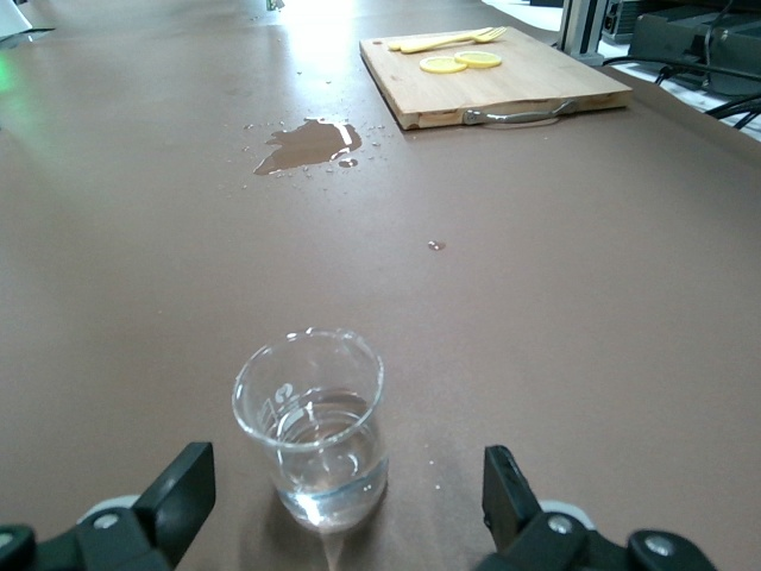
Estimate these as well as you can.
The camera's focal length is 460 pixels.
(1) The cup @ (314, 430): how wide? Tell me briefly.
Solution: Maybe 2.1 inches.
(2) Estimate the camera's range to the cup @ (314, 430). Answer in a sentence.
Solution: Its depth is about 7.9 inches.
